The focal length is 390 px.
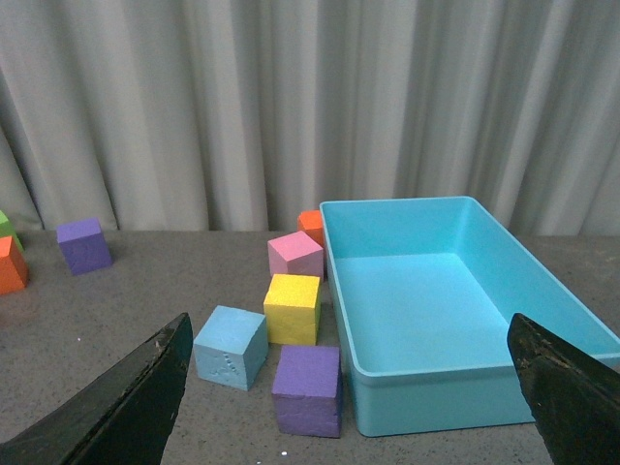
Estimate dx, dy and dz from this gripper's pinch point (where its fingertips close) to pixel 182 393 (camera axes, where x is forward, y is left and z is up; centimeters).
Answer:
(-0.5, 3.9, -1.6)

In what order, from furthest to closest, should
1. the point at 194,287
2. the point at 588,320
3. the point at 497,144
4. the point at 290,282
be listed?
the point at 497,144
the point at 194,287
the point at 290,282
the point at 588,320

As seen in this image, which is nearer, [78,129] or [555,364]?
[555,364]

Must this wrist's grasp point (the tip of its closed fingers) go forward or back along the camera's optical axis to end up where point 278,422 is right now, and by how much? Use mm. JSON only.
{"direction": "forward", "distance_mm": 263}

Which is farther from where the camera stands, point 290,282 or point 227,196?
point 227,196

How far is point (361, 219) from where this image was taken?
0.607 meters

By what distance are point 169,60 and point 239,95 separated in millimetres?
114

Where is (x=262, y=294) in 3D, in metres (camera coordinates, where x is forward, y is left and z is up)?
(0.557, 0.070, -0.082)

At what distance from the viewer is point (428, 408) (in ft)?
1.131

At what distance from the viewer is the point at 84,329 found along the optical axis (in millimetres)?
497

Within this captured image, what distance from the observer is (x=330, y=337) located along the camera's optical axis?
48.3 centimetres

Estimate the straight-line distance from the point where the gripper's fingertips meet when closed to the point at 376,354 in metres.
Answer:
0.381

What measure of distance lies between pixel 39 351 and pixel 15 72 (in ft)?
1.342

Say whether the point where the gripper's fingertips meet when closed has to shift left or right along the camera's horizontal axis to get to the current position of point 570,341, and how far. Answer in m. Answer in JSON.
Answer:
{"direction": "right", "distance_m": 0.256}

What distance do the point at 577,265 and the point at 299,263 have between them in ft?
1.511

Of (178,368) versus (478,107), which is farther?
(478,107)

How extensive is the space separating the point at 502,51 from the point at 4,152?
0.834 meters

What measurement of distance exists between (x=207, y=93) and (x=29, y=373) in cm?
45.9

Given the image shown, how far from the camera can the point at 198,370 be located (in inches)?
16.48

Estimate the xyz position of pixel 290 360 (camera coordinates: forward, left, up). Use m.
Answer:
(0.373, 0.020, -0.120)

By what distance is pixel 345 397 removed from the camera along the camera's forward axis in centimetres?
40.5

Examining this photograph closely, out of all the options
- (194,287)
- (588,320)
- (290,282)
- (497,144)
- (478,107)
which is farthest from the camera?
(497,144)

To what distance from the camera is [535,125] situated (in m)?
0.625

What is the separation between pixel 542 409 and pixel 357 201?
0.516m

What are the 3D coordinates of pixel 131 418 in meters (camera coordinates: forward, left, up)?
(0.074, 0.035, -0.035)

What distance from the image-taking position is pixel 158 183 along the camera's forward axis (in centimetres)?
67.0

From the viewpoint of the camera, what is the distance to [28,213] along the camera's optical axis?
710 millimetres
